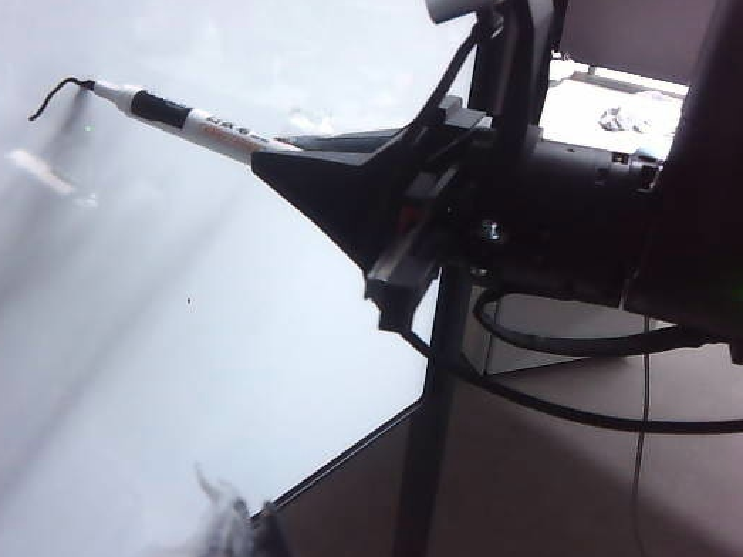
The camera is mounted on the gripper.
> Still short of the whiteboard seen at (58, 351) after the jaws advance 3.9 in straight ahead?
yes
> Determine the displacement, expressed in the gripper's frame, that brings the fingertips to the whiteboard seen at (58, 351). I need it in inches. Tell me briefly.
Move 5.2 in left, 5.3 in down and 8.8 in forward.
